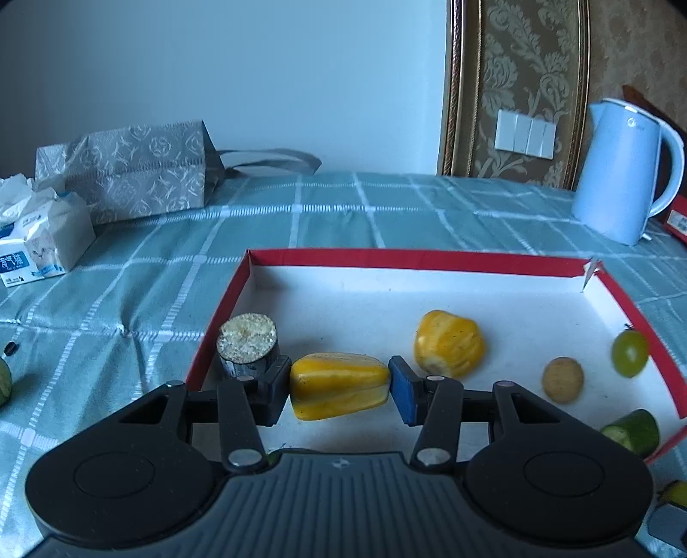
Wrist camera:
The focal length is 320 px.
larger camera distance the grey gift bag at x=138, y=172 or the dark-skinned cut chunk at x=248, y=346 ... The grey gift bag.
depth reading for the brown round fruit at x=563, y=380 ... 6 inches.
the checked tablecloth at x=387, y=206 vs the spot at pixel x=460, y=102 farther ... The spot at pixel x=460, y=102.
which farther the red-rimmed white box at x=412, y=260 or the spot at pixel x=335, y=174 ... The spot at pixel x=335, y=174.
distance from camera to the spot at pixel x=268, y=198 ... 17 inches.
